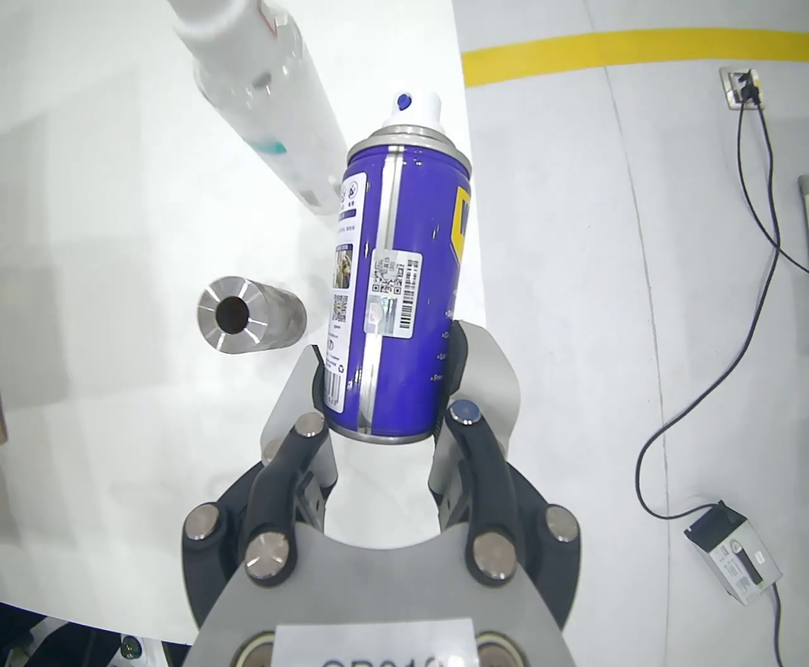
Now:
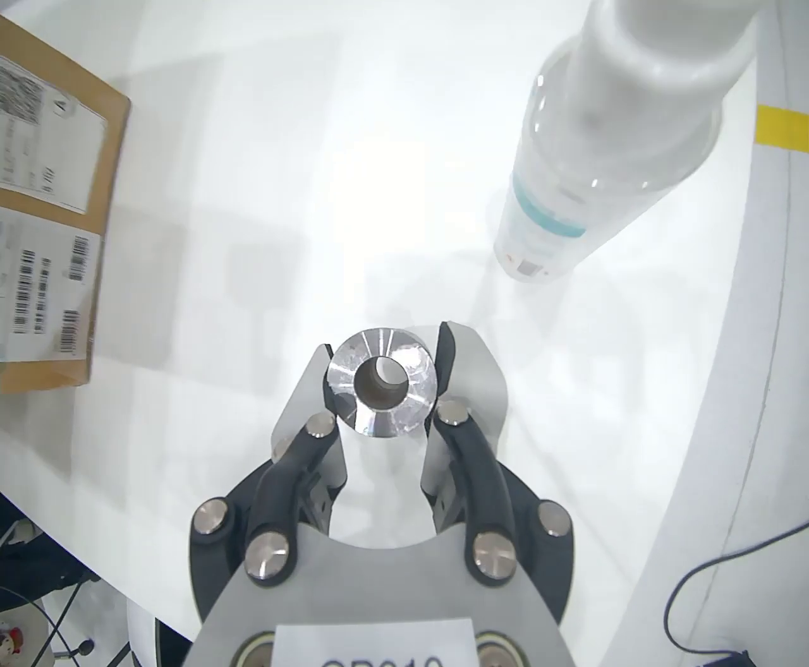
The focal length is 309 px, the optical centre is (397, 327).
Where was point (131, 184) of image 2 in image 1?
out of view
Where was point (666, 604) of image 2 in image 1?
[634, 484]
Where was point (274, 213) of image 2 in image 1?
[123, 226]
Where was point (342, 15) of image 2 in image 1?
[138, 52]
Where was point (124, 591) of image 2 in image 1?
[103, 626]
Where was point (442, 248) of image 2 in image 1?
[265, 209]
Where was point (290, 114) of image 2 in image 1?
[114, 141]
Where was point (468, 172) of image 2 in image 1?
hidden
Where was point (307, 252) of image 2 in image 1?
[159, 249]
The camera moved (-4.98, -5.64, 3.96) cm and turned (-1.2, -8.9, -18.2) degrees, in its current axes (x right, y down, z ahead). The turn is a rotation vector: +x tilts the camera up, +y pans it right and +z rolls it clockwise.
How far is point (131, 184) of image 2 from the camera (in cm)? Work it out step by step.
Match in image 1: out of view, so can't triangulate
Depth by eye ~ 22.1 cm
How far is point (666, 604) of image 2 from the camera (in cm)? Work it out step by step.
Match in image 1: (634, 484)
Lens distortion: too large to triangulate
Depth by eye ~ 58.5 cm
